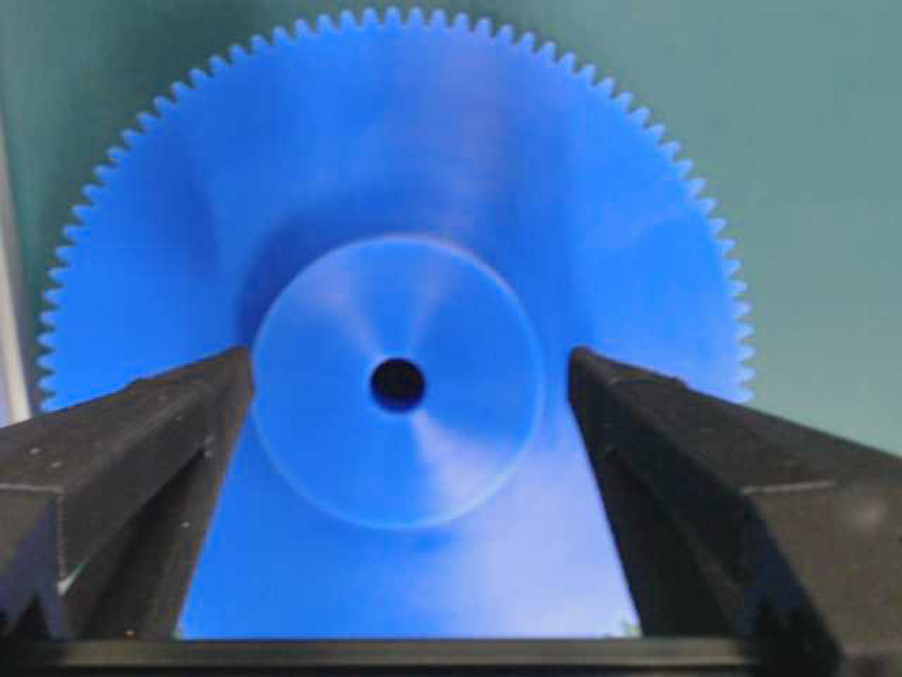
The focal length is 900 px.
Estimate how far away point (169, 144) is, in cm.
19.5
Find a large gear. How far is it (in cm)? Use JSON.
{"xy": [395, 253], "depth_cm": 19.5}
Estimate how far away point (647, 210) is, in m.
0.199
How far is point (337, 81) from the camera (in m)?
0.195
